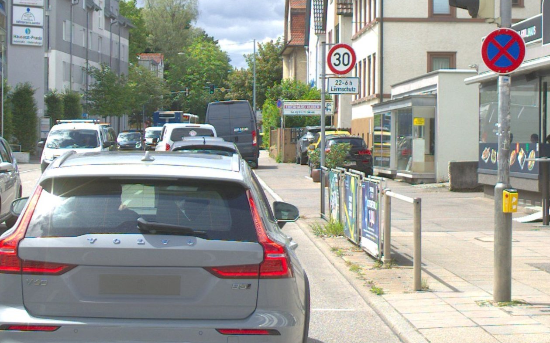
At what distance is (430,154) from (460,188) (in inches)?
126

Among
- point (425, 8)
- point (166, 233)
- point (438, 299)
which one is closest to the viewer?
point (166, 233)

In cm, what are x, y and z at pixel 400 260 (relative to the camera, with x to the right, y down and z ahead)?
(145, 102, 1723)

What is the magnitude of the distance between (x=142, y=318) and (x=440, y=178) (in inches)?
1367

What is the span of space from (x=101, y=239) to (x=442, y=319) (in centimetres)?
577

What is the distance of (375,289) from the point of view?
15.3 metres

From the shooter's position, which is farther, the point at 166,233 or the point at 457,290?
the point at 457,290

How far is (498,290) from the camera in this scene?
1482 cm

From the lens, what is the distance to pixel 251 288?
7.56 metres

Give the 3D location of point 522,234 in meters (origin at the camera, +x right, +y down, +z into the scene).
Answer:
(3.75, 0.95, 22.86)

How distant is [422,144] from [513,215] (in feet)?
45.3

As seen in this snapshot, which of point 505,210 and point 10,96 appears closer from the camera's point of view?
point 505,210

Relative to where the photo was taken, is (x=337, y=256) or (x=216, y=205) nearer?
(x=216, y=205)

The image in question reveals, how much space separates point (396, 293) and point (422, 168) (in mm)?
27273

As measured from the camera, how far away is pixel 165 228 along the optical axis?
924 centimetres

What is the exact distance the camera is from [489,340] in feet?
37.6

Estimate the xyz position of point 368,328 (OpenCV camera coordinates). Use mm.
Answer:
(783, 1314, 12598)

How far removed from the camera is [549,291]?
48.0 ft

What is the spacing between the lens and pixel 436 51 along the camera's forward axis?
56663 millimetres

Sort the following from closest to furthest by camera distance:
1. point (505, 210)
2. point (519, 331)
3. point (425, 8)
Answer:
point (519, 331) < point (505, 210) < point (425, 8)

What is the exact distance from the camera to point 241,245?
7.60 m

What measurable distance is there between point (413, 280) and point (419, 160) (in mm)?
31547

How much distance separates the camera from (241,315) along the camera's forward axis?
7.55 m
